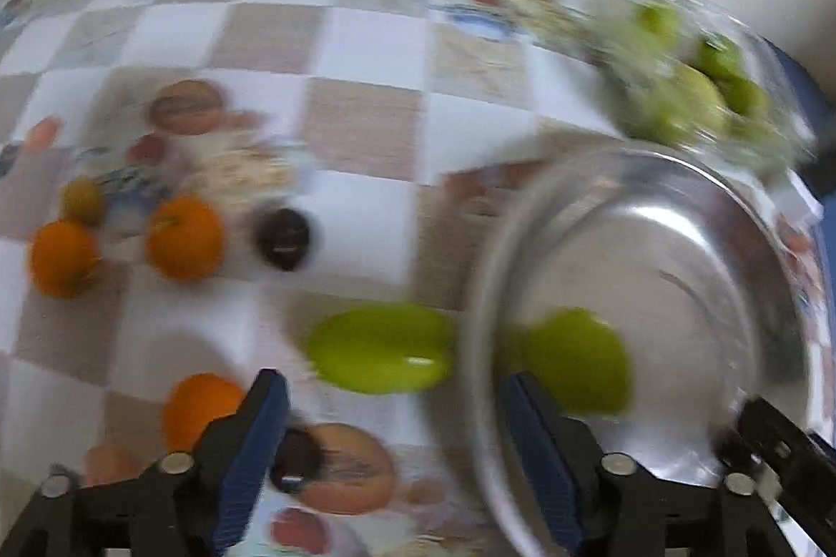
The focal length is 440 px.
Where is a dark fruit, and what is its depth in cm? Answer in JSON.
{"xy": [283, 233], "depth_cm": 18.1}
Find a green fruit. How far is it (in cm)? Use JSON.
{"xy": [375, 346], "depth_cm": 15.9}
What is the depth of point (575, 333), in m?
0.172
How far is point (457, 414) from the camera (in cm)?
18.4
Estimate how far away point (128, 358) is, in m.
0.174
